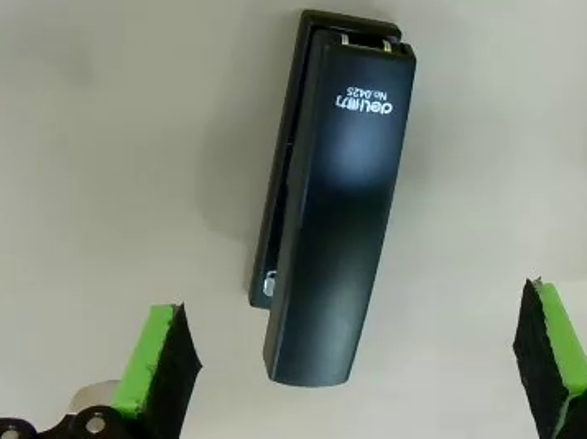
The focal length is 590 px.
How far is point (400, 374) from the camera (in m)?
0.278
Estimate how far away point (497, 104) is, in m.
0.215
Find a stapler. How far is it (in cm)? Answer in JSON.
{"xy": [336, 224], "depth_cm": 17.4}
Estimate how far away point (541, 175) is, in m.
0.234
